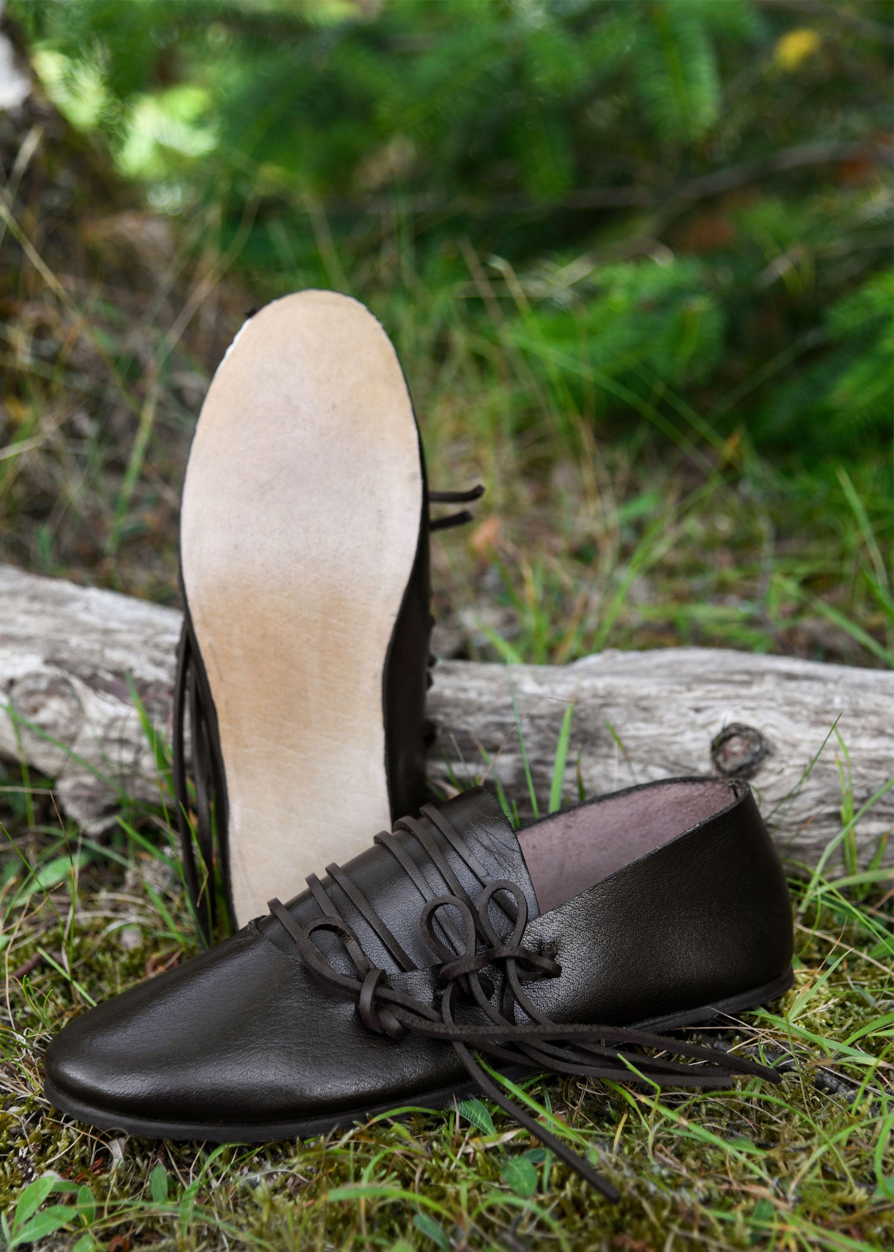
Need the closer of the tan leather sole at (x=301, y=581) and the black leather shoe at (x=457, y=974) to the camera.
black leather shoe

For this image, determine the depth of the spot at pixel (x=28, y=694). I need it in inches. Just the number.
21.5

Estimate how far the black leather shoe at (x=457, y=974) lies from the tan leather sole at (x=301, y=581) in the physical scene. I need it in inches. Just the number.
7.0

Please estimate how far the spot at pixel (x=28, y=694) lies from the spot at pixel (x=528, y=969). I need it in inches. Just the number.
11.0

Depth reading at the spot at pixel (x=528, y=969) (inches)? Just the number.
15.1

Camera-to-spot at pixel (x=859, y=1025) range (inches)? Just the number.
16.3

